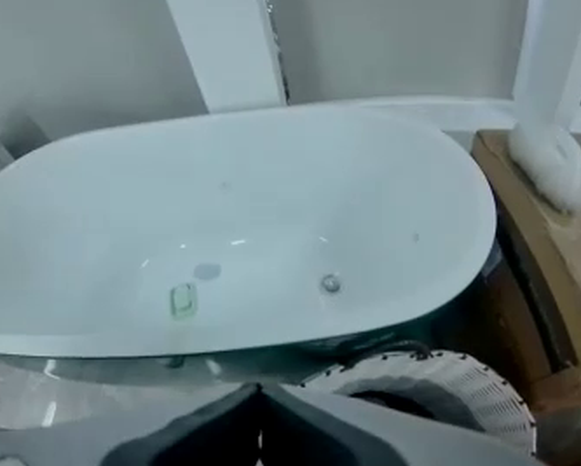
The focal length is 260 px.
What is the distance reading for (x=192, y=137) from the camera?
2.411 feet

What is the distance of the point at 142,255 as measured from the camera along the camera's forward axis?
0.917 m

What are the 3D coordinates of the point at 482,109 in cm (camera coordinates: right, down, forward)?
(68.2, -44.0, 80.8)

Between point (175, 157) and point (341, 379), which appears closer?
point (341, 379)

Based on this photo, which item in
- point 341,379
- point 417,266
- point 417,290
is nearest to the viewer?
point 417,290

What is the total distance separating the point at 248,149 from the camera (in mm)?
760

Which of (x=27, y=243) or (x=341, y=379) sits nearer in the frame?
(x=341, y=379)

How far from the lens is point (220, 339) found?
0.291m

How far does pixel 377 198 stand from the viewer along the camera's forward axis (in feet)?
2.405

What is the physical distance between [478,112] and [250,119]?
0.765 meters

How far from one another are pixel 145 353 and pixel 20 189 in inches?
33.04

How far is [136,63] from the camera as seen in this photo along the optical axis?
733 millimetres

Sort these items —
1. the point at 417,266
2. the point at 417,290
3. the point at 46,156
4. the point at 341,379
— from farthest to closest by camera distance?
the point at 46,156 → the point at 417,266 → the point at 341,379 → the point at 417,290

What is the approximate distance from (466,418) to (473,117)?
33.70 inches

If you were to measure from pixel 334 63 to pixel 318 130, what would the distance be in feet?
0.953

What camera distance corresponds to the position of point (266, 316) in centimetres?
79.2

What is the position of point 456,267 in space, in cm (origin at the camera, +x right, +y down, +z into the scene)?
(23.5, 4.5, 34.8)

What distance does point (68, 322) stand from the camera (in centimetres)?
64.5

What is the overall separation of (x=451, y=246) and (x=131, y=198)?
0.940 m

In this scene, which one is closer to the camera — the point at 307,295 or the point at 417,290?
the point at 417,290

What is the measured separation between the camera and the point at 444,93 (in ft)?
2.777

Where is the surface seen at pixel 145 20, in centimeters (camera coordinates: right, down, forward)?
(-42.5, -68.3, 63.4)

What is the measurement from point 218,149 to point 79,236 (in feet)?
1.963
